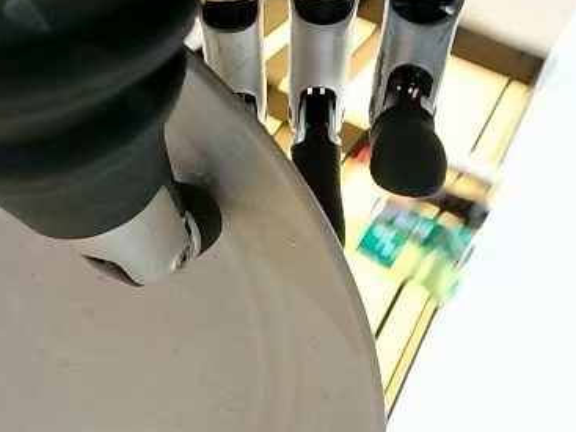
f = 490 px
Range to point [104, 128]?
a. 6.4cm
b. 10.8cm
a. 6.4cm

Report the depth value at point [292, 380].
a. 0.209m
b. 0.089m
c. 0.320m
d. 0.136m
d. 0.136m

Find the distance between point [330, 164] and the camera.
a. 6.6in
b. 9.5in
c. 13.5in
a. 6.6in

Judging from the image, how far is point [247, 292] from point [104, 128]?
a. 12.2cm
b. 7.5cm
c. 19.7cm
b. 7.5cm

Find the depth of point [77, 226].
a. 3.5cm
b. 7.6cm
b. 7.6cm

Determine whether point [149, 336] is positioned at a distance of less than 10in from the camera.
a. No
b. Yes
b. Yes

